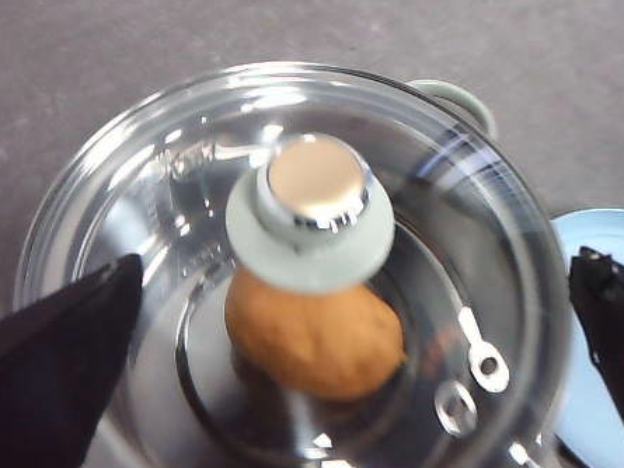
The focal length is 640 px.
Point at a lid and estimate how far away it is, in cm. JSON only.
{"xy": [469, 275], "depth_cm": 34.5}
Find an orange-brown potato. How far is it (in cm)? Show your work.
Position in the image: (331, 345)
Endpoints: (228, 326), (403, 351)
Apparent span = √((403 - 228)² + (351 - 326)²) = 177 px
True span ≈ 9.0 cm
Depth = focal length · true span / apparent span = 640 · 9.0 / 177 = 32.5 cm
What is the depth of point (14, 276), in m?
0.42
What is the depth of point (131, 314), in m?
0.12
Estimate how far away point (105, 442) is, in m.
0.24
